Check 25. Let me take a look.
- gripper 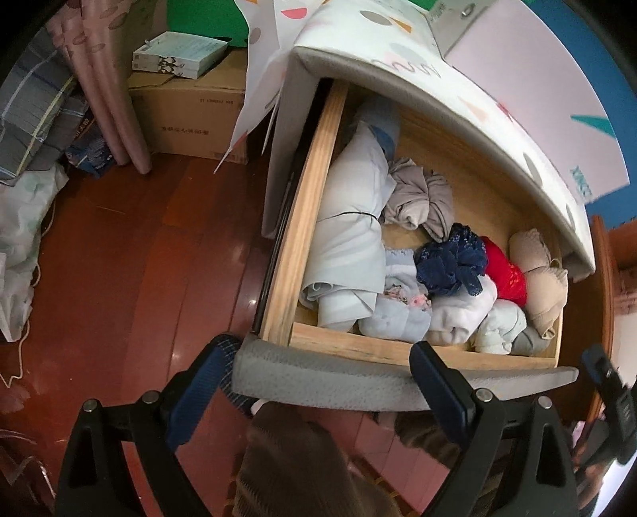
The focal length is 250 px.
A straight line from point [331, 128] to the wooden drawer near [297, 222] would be 8 cm long.
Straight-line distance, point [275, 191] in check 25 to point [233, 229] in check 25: 27 cm.
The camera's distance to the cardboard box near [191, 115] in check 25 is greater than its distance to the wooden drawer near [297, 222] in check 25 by 23 cm.
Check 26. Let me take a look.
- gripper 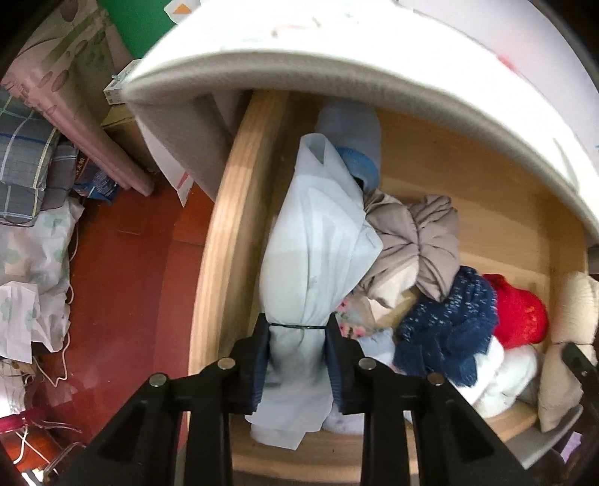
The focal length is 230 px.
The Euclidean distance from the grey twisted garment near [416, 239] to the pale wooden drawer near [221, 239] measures 11 cm.
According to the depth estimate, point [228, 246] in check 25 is 50 cm from the camera.
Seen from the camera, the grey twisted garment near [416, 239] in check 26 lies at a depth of 13 cm.
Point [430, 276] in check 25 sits 19 cm from the camera.
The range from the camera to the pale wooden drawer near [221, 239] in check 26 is 10 cm.
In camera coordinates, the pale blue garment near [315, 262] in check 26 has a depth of 11 cm.
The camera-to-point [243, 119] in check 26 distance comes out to 12 cm.
